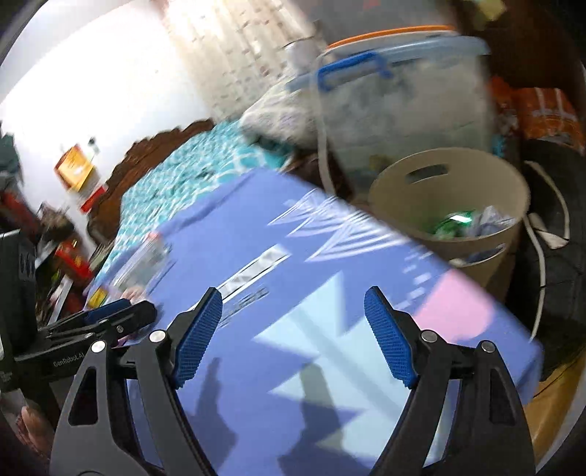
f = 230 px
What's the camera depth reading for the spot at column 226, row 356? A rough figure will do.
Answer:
16 cm.
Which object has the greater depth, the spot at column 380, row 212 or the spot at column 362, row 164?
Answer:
The spot at column 362, row 164.
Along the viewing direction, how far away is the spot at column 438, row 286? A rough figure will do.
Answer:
12 cm.
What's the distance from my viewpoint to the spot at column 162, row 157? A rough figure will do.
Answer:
187 cm.
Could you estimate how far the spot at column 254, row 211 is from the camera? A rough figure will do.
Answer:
37 cm.
